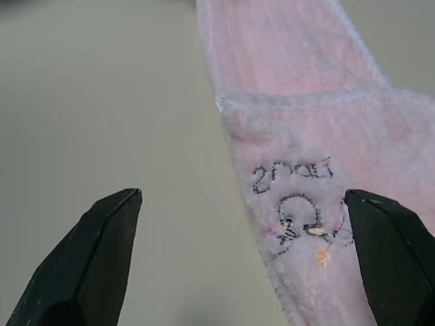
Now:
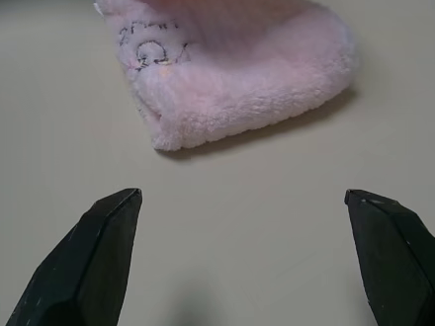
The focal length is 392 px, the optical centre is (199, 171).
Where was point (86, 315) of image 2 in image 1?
on the gripper
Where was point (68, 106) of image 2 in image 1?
[142, 128]
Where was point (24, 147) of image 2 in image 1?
[100, 167]
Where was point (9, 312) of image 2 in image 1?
out of view
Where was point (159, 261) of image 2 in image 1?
[228, 295]
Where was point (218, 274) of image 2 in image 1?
[287, 315]
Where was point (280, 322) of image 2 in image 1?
out of view
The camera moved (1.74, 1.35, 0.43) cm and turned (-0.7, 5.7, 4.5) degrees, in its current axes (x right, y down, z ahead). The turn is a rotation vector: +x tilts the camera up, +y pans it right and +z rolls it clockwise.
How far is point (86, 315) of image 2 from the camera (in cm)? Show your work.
Same point in image 1: it moves with the camera, so can't triangulate
Estimated depth ≈ 8.0 cm
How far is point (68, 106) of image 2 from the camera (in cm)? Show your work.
Same point in image 1: (142, 128)
Lens distortion: small
Without the rotation = (142, 128) rotated by (0.7, -5.7, -4.5) degrees = (98, 128)
Shift in x = 98 - 68 = 30 px
Pixels from centre = 98 - 199 = -101 px
Depth = (focal length * move right - pixels from centre * move ahead) / shift = (392 * 1.74 - (-101) * 0.43) / 30 = (682.08 - (-43.43)) / 30 = 725.51 / 30 = 24.2 cm
